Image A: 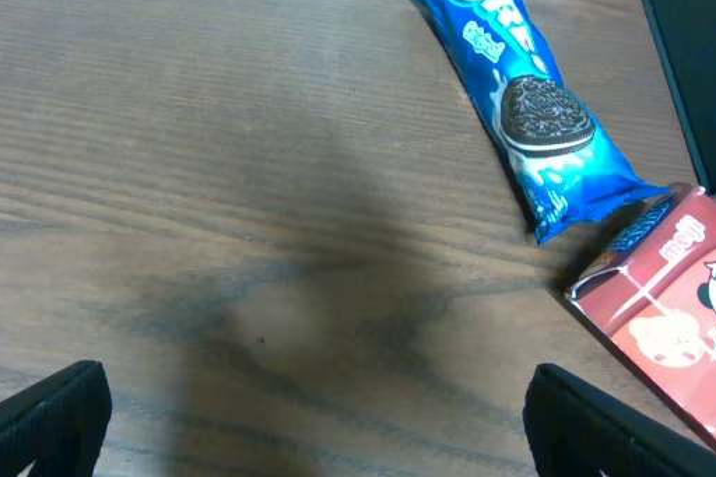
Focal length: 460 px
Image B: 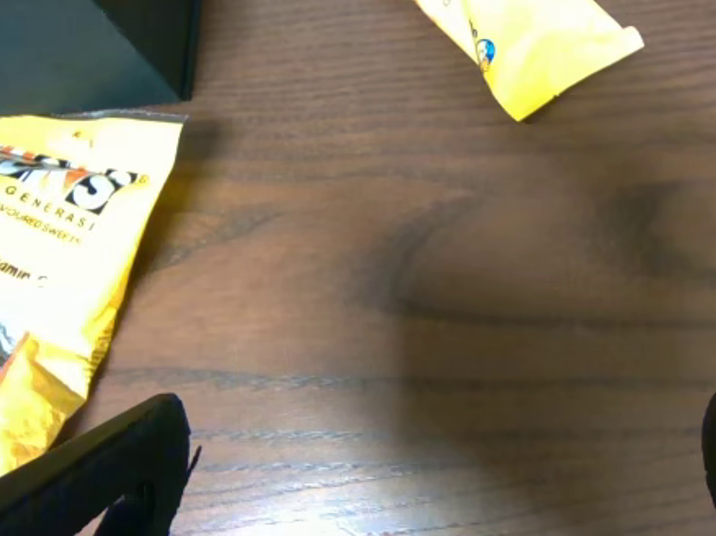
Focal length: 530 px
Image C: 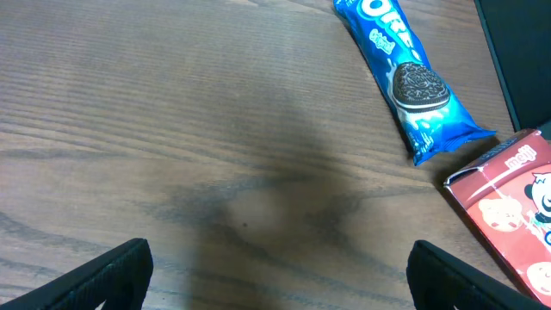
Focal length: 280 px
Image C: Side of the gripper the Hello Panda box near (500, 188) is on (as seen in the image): right
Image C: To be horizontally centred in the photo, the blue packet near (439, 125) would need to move left.
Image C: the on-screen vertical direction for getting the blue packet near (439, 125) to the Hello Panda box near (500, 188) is down
